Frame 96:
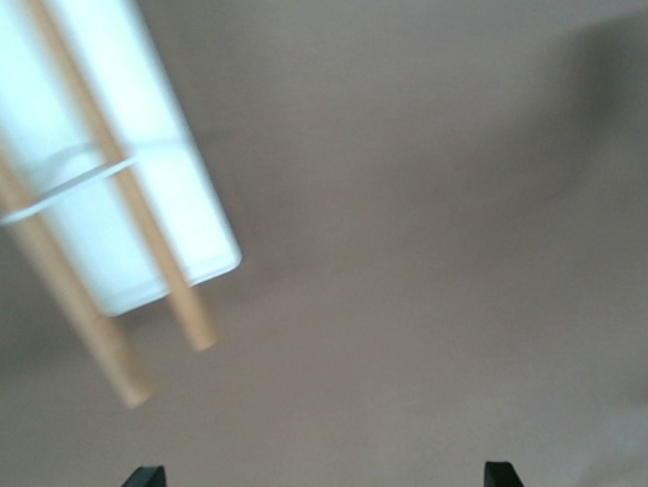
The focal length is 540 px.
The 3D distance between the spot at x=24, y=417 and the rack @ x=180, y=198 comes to 221 millimetres.
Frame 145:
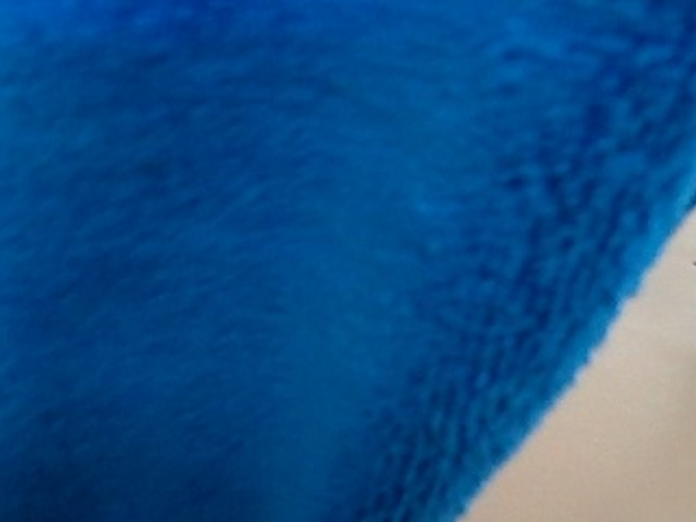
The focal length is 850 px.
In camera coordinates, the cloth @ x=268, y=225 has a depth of 105 millimetres.
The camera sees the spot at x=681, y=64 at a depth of 87 millimetres.
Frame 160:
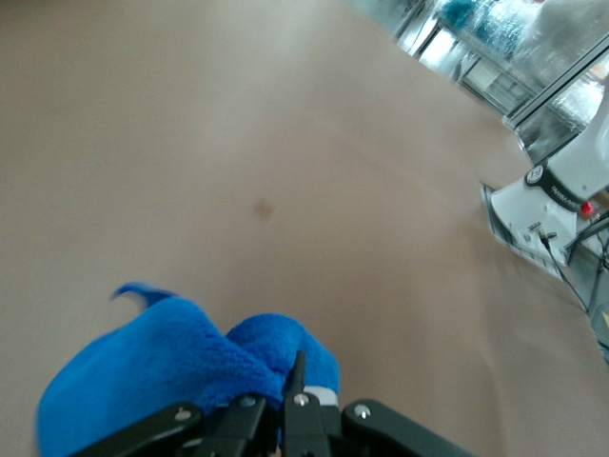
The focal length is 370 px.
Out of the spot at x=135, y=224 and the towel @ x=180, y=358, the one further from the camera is the spot at x=135, y=224.
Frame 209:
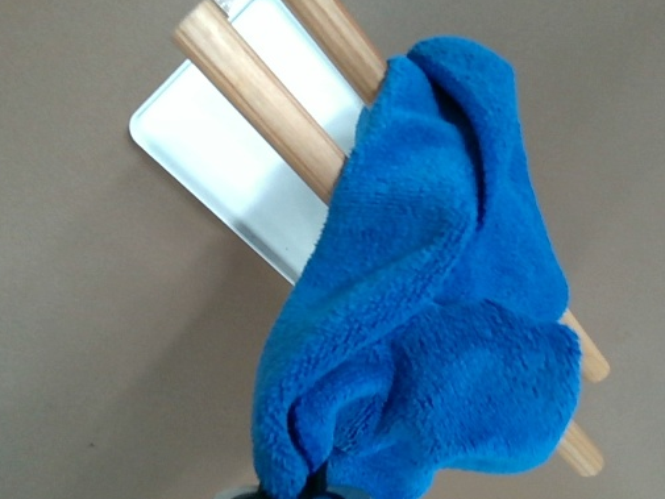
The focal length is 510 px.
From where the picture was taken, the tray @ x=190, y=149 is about 262 millimetres away.
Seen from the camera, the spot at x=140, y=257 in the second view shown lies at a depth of 106 millimetres.
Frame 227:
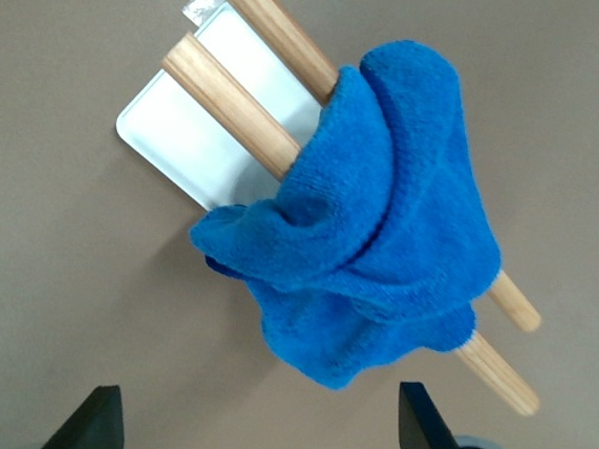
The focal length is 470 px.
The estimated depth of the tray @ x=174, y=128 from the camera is 272 millimetres.
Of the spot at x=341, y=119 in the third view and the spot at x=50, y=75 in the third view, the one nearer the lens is the spot at x=50, y=75 in the third view.
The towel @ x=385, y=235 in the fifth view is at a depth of 171 millimetres.
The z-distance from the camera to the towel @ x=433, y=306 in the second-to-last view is 163 millimetres.
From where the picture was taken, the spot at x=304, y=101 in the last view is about 298 millimetres away.
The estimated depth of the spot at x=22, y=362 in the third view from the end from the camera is 286 millimetres.
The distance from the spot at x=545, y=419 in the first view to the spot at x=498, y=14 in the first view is 418 millimetres.
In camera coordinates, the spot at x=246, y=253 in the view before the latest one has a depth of 283 millimetres.
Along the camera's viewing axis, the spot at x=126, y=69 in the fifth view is 262 millimetres out.
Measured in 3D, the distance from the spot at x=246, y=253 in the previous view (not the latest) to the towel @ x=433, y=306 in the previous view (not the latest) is 145 millimetres.
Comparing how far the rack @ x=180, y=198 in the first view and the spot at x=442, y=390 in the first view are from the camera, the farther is the spot at x=442, y=390 in the first view.
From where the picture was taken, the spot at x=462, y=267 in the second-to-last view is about 165 millimetres away.
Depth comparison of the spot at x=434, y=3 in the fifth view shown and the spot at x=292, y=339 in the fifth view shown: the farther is the spot at x=434, y=3 in the fifth view shown.
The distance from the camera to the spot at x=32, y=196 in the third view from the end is 365 millimetres.
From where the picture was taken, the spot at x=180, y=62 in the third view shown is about 616 millimetres away.
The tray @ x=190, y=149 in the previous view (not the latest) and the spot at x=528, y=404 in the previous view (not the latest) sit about 196 millimetres from each other.
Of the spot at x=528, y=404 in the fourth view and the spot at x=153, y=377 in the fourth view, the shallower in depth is the spot at x=528, y=404 in the fourth view.
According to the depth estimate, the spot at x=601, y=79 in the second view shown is 88 millimetres from the camera.
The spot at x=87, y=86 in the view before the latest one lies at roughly 246 millimetres from the camera.
